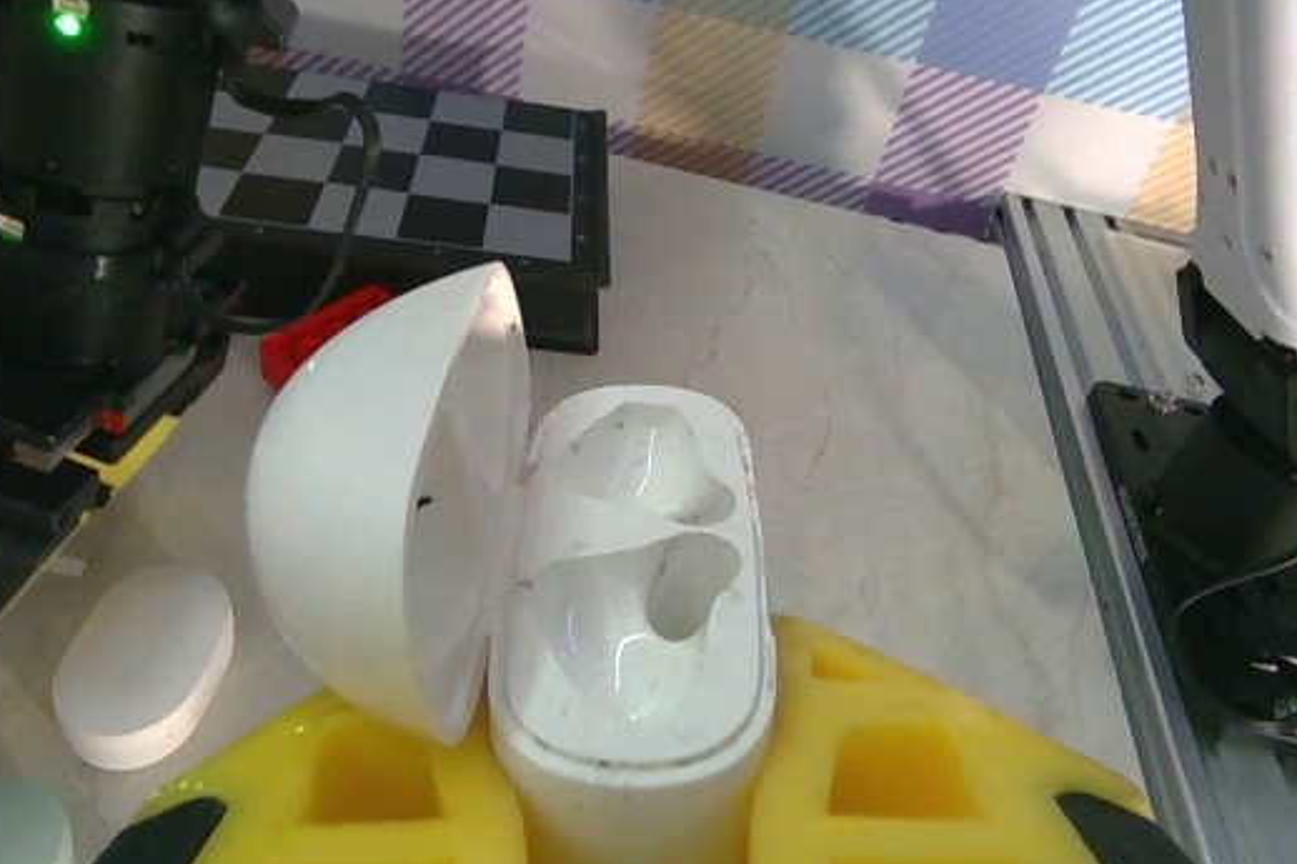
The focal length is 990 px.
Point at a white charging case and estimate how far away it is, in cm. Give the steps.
Pixel: (584, 572)
Endpoints: (325, 348), (757, 769)
Size in pixels = √((757 − 325)² + (769 − 348)²) = 603 px
Real size ≈ 4.1 cm
Depth = focal length × real size / size in pixels = 990 × 4.1 / 603 = 6.7 cm
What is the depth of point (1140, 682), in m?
0.371
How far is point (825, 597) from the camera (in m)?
0.378
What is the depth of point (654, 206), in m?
0.593
